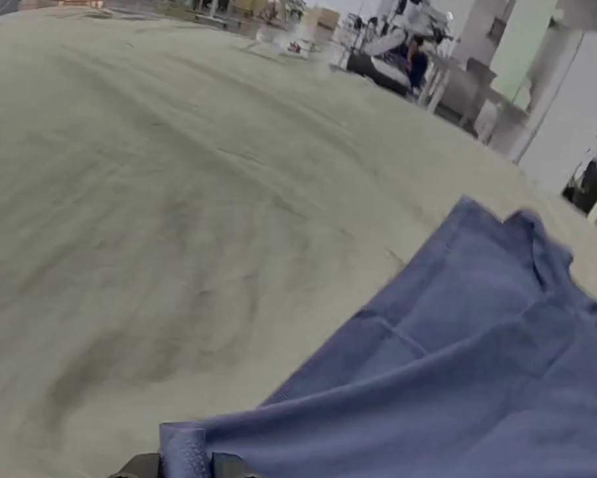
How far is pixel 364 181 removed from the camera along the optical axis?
348 millimetres

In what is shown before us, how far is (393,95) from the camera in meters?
0.938

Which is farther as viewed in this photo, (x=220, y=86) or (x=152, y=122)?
(x=220, y=86)

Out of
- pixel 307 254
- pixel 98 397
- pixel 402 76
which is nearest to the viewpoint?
pixel 98 397

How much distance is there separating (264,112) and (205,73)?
0.131 m

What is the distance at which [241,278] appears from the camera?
0.589 ft

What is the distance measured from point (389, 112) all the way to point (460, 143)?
214 millimetres

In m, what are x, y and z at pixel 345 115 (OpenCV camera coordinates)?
(0.074, -0.178, 0.533)

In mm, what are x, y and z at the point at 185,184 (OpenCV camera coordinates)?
(-70, -36, 228)

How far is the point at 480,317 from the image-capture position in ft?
0.777

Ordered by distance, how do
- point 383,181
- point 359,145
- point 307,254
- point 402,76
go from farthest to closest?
1. point 402,76
2. point 359,145
3. point 383,181
4. point 307,254

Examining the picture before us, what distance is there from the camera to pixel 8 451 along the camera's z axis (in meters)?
0.074

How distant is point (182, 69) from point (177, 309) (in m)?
0.413

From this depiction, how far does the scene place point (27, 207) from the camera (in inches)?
6.23

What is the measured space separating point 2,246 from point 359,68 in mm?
4160

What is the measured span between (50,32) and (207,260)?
623 mm

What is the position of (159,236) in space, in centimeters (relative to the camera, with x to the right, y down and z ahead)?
(-7.0, -0.2, 18.0)

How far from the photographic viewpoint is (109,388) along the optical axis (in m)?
0.110

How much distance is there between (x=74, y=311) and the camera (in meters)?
0.125

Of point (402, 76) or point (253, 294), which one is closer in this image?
point (253, 294)

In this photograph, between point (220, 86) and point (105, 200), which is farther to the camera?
point (220, 86)

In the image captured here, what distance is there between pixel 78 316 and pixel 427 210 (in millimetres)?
321

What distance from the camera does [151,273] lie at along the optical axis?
0.518 feet
